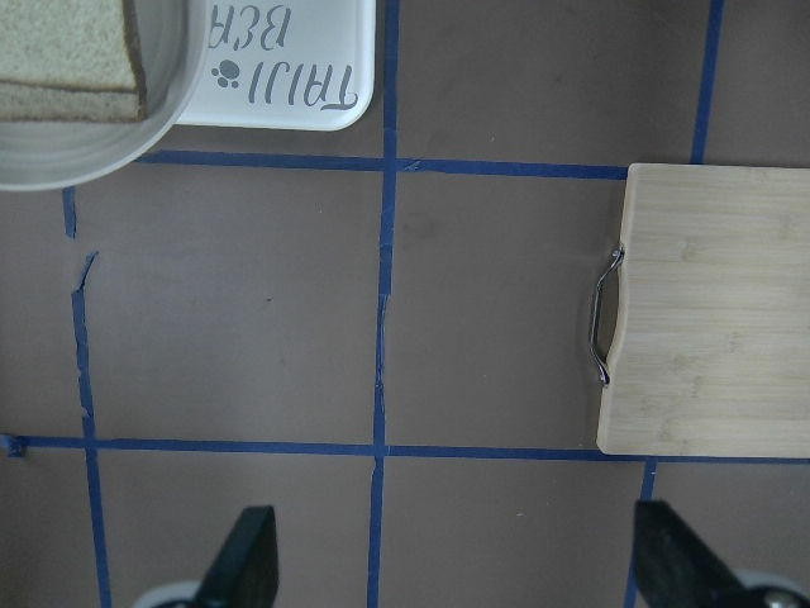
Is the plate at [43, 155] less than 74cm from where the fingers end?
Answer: yes
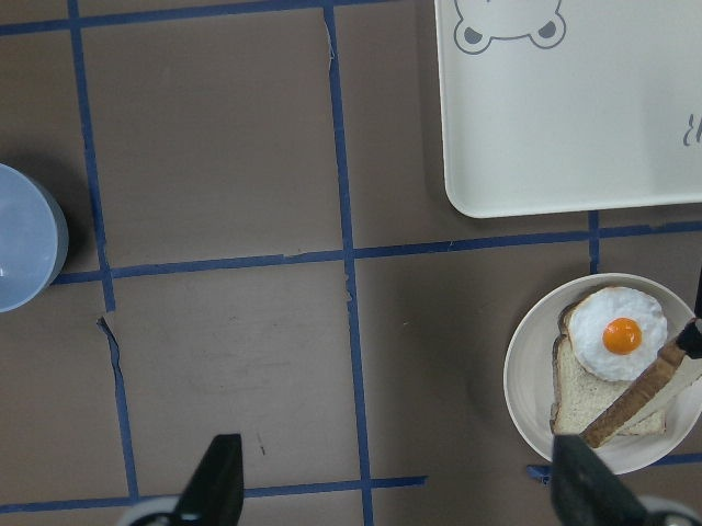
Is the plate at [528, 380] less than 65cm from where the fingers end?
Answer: yes
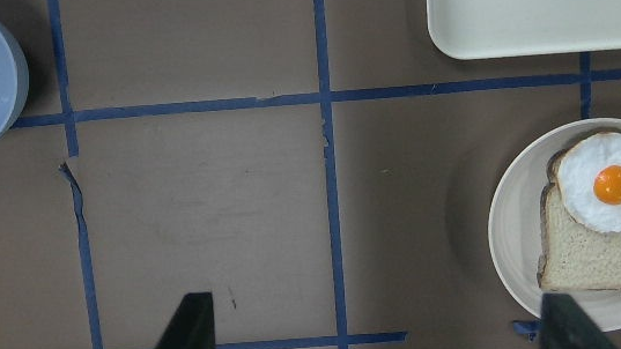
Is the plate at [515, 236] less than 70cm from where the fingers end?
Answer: yes
